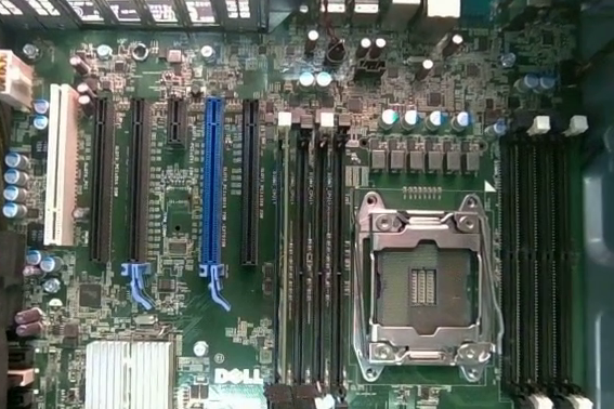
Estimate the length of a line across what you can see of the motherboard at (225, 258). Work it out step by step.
Real span ≈ 30.2 cm
Edges: (27, 264), (577, 249)
Apparent span = √((577 − 27)² + (264 − 249)²) = 550 px
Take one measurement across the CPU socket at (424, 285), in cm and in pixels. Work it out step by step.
Real span ≈ 8.3 cm
Edges: (423, 363), (425, 209)
Apparent span = √((425 − 423)² + (363 − 209)²) = 154 px
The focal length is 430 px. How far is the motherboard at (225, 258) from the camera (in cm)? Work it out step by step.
Distance from the camera = focal length × real span ÷ apparent span = 430 × 30.2 ÷ 550 = 23.6 cm
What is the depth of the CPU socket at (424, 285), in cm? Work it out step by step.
Distance from the camera = focal length × real span ÷ apparent span = 430 × 8.3 ÷ 154 = 23.2 cm
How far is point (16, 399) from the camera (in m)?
0.224
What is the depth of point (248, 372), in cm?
23.2
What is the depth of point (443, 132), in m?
0.238
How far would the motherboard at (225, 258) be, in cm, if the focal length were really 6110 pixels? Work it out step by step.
Distance from the camera = focal length × real span ÷ apparent span = 6110 × 30.2 ÷ 550 = 335.5 cm
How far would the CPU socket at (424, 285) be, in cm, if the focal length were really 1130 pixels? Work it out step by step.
Distance from the camera = focal length × real span ÷ apparent span = 1130 × 8.3 ÷ 154 = 60.9 cm
